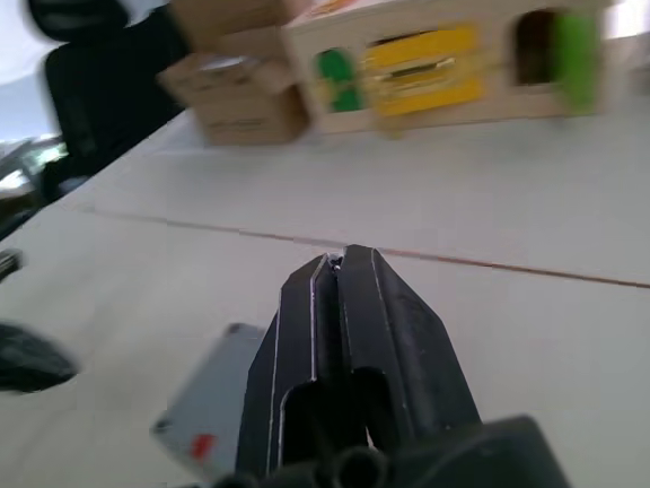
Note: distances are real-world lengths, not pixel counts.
Straight-line distance, the point at x=401, y=9 to the point at x=466, y=412: 40.4 centimetres.
Out of the point at x=318, y=68 and the point at x=282, y=312, closest to the camera is the point at x=282, y=312.
The distance from the point at x=289, y=72 to the point at x=282, y=312 is 48.1 centimetres.
From the viewpoint of this photo, the point at x=289, y=72 is 50.9 centimetres away.
